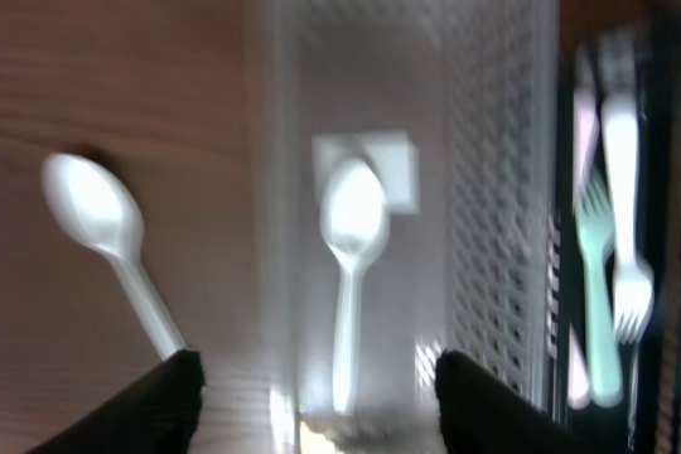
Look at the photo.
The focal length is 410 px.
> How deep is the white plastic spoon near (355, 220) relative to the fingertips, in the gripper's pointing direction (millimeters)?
175 mm
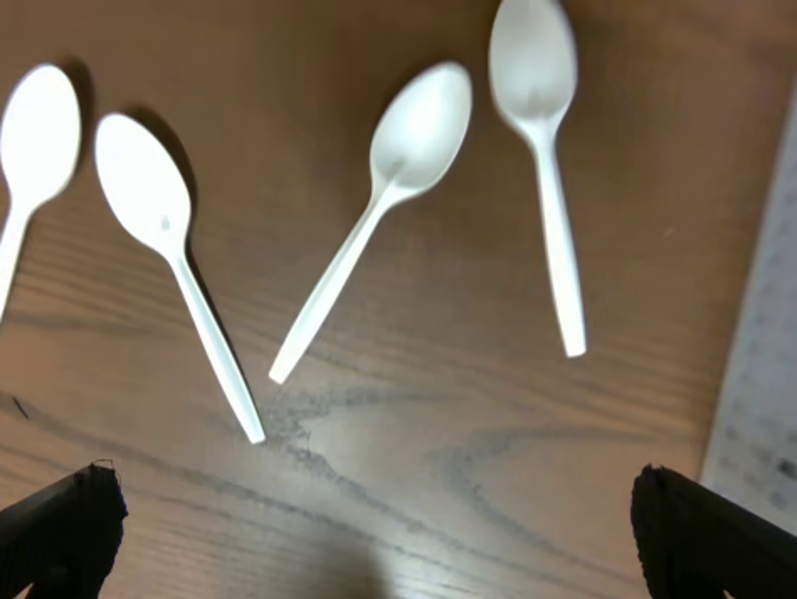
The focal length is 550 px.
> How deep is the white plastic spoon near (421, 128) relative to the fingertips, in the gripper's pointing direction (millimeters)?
184 mm
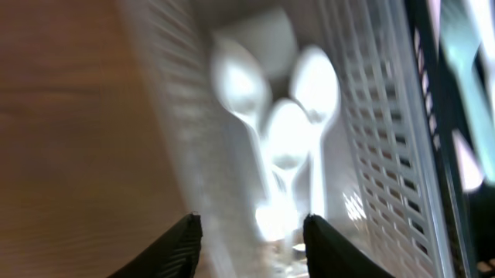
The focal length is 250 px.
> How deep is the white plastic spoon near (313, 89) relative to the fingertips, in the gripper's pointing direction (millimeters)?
125 mm
